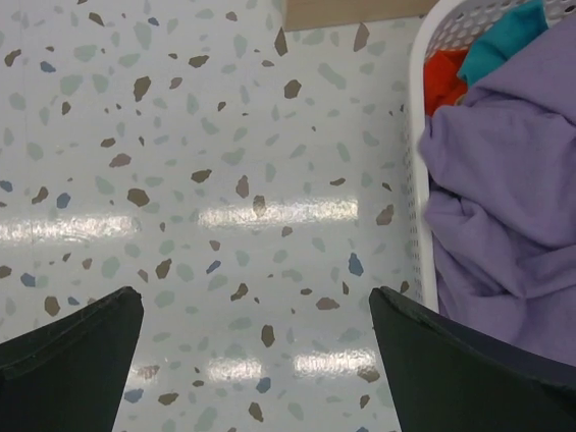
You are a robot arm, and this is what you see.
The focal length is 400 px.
forward reach from the fingertips to the cloth @ [522, 23] (mm)	242
lateral correction for the white plastic basket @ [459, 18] (mm; use signs: + is left)	-155
the white plastic basket camera distance (mm)	304
the cloth @ [522, 23] sideways correction (mm; positive means left)	-202
